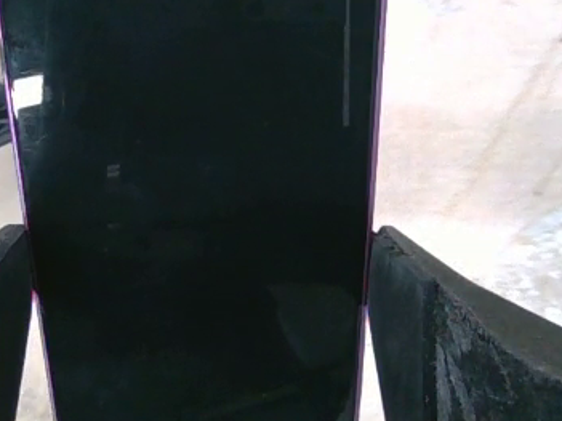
### What's the distance from my viewpoint to the phone @ (191, 93)? A rough figure will do.
128 mm.

### What's the distance from my viewpoint to the spot at pixel (289, 88)? A rough figure will do.
128 mm.

### What's the distance from my viewpoint to the spot at pixel (116, 66)? A rough figure will do.
125 mm.

### What's the distance from my viewpoint to the spot at pixel (375, 311)? A rough figure will do.
142 mm.

### What's the distance from my viewpoint to the spot at pixel (561, 341)? A rough figure will do.
91 mm.

### What's the distance from my viewpoint to the spot at pixel (407, 178)? A rough figure will do.
263 mm.

